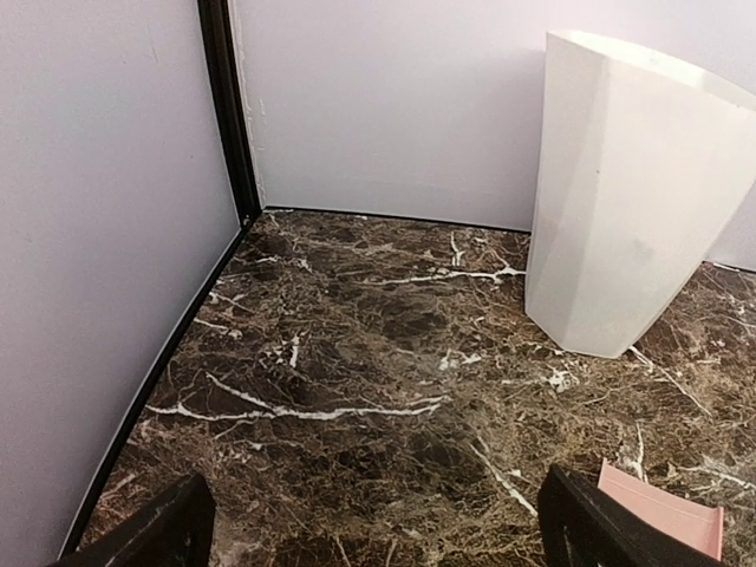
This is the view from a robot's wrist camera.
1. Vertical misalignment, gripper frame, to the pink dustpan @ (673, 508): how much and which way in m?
down by 0.195
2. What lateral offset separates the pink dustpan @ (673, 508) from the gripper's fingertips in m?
right by 0.269
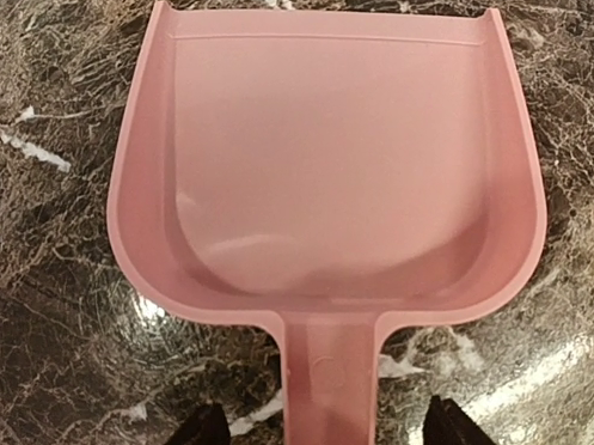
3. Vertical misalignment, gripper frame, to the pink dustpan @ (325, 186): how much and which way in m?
up by 0.035
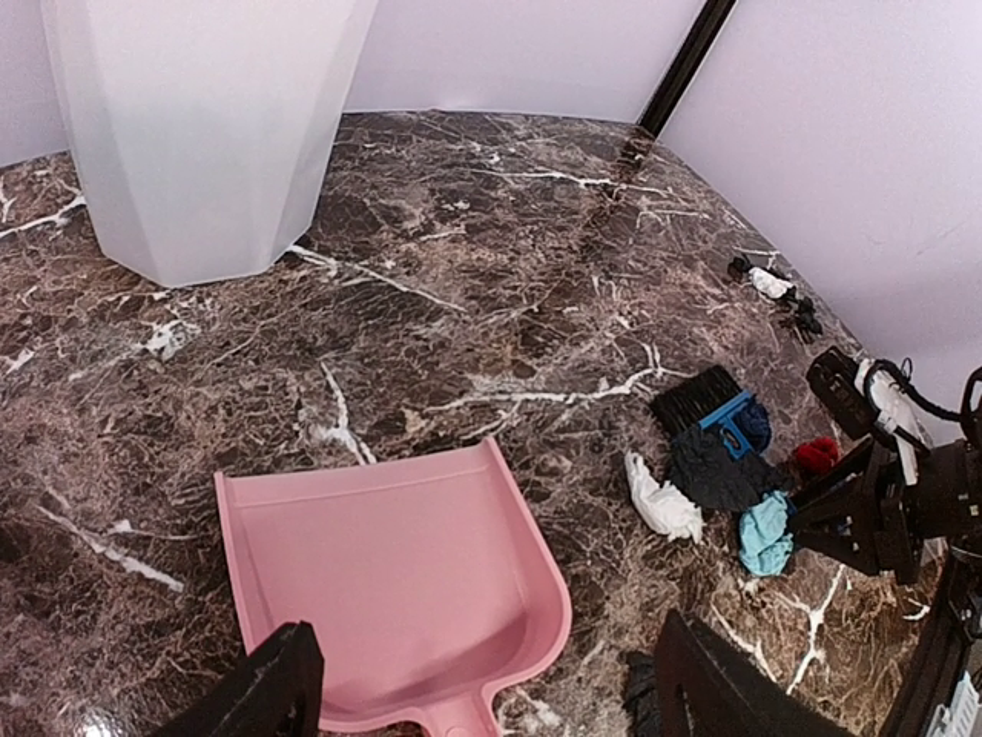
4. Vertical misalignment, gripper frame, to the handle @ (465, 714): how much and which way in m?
down by 0.104
